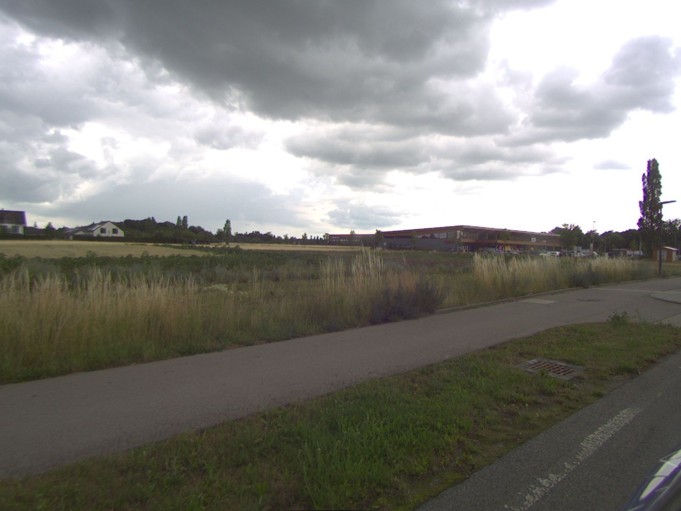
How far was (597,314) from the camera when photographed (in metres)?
9.90

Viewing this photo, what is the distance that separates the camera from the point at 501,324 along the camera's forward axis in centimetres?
848

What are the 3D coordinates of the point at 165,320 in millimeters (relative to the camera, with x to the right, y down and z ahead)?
(-2811, 993, 6763)

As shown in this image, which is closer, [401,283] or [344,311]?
[344,311]

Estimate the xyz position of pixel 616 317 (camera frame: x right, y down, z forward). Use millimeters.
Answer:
(5743, 1227, 8907)

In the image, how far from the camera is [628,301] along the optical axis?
12011mm

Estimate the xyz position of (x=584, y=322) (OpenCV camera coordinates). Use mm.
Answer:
(4980, 1320, 8737)

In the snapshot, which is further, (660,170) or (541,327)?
(660,170)

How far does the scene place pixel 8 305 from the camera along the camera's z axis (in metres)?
5.51

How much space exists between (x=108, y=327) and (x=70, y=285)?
10631mm

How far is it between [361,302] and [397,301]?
87 centimetres

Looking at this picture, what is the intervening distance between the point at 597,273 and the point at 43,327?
1906cm

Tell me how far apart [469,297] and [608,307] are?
11.1 ft

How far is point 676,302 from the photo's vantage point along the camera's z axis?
11.9 metres

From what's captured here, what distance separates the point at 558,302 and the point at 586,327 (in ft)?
13.9

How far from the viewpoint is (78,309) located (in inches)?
236

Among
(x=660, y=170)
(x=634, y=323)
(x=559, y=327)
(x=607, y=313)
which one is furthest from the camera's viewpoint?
(x=660, y=170)

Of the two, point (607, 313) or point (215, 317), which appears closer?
point (215, 317)

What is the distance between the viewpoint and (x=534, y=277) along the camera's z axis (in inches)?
590

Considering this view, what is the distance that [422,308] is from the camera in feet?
34.0

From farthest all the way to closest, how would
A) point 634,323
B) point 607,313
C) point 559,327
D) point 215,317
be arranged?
point 607,313 → point 634,323 → point 559,327 → point 215,317

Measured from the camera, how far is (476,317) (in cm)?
957

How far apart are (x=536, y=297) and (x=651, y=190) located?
3123 inches
